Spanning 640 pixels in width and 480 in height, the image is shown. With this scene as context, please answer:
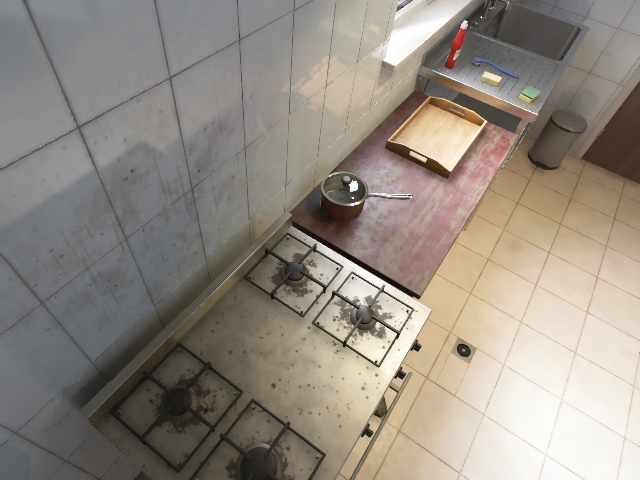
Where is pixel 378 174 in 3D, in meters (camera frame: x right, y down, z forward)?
(0.248, -0.278, 1.795)

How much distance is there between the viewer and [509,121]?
10.344 feet

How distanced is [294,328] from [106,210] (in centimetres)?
61.8

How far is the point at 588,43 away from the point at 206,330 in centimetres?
303.9

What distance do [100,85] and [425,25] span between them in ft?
5.40

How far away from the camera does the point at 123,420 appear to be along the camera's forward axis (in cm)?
104.8

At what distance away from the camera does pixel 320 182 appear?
1.73m

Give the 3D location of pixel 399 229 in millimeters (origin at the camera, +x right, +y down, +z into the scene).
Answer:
(303, -40, 1616)

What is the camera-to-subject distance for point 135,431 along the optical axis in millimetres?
1024

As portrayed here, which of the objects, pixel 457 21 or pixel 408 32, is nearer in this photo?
pixel 408 32

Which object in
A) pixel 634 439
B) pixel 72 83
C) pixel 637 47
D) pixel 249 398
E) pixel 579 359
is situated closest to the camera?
pixel 72 83

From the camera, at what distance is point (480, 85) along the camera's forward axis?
6.896 feet

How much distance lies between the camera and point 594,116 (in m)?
3.04

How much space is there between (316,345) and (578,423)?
157.6 cm

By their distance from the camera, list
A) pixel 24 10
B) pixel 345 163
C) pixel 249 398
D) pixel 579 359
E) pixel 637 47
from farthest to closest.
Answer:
pixel 637 47, pixel 579 359, pixel 345 163, pixel 249 398, pixel 24 10

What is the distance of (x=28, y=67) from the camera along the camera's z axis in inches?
23.36

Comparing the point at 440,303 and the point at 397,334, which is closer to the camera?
the point at 397,334

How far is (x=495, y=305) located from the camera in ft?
7.80

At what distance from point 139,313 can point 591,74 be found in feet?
10.50

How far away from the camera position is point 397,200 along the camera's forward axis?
5.613ft

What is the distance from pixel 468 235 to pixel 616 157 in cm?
144.6

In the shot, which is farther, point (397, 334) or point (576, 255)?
point (576, 255)

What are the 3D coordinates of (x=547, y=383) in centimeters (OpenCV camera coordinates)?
(113.9, 71.8, 212.1)
